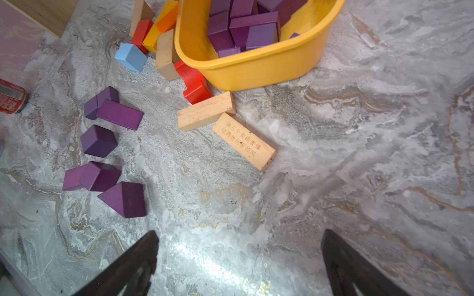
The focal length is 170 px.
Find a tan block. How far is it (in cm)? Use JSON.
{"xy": [249, 145], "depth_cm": 17.5}
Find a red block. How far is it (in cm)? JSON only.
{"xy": [145, 24], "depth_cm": 30.2}
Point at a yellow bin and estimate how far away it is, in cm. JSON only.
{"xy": [274, 64], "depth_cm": 15.7}
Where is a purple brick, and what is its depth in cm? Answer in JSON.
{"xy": [124, 197], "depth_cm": 19.3}
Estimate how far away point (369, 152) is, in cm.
15.2
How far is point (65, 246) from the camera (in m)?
0.24
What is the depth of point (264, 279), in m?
0.15
